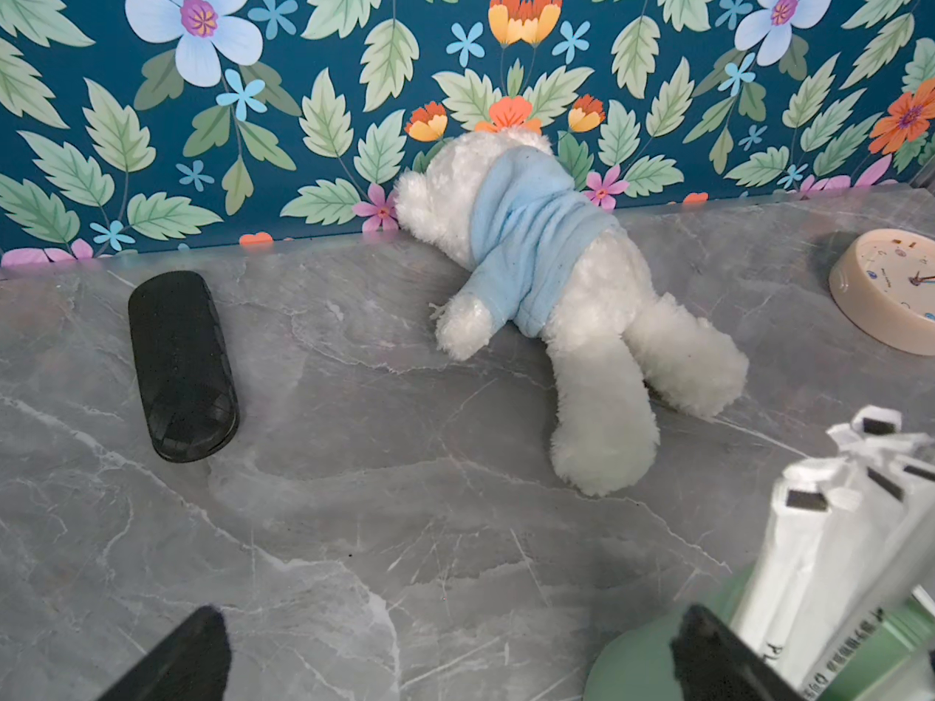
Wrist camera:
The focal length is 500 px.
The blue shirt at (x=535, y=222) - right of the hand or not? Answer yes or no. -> Yes.
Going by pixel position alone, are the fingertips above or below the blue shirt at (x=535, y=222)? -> Below.
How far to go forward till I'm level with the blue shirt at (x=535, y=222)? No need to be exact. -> 0.31 m.
